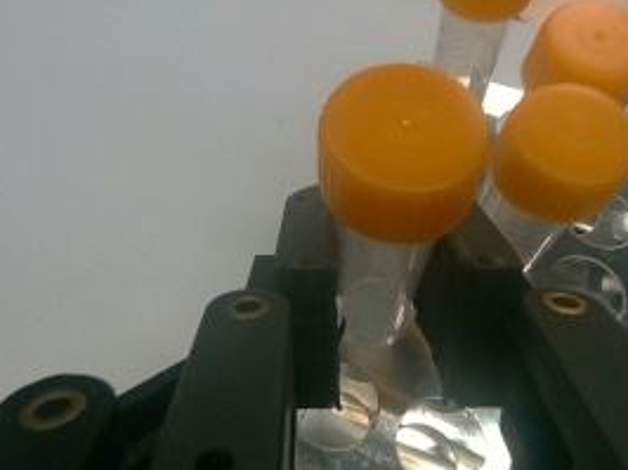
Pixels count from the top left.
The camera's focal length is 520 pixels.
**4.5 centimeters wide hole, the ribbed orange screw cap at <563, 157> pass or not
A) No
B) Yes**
B

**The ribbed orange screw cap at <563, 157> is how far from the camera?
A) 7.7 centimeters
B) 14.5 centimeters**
A

